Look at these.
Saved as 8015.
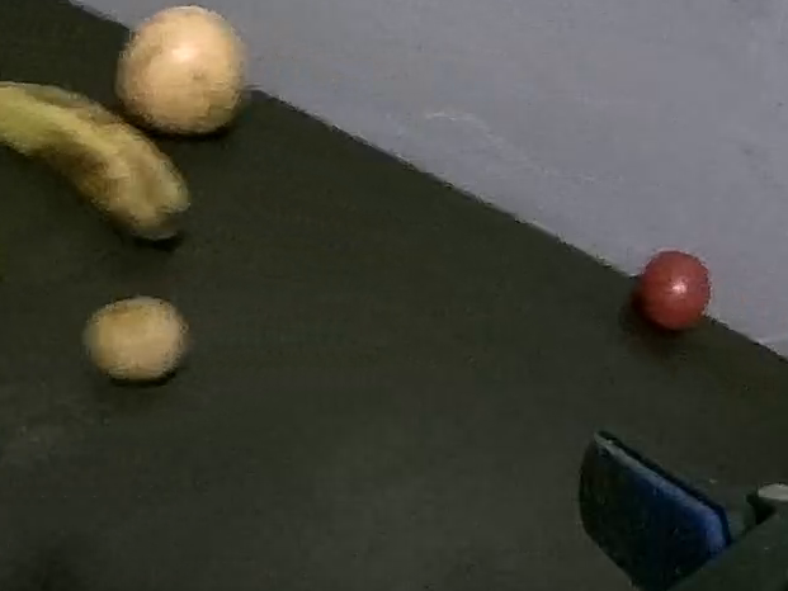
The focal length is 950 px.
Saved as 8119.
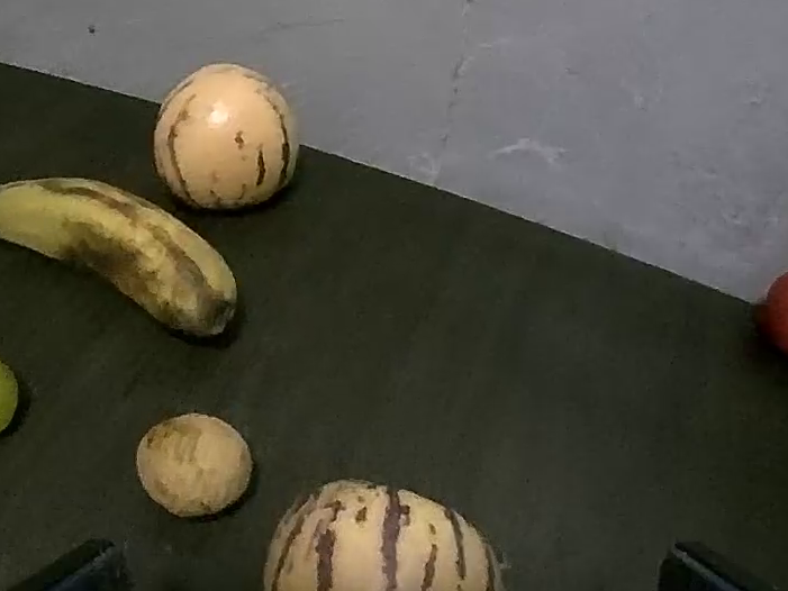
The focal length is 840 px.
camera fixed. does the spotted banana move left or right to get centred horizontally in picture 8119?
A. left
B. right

B.

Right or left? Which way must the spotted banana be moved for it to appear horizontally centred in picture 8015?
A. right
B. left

A.

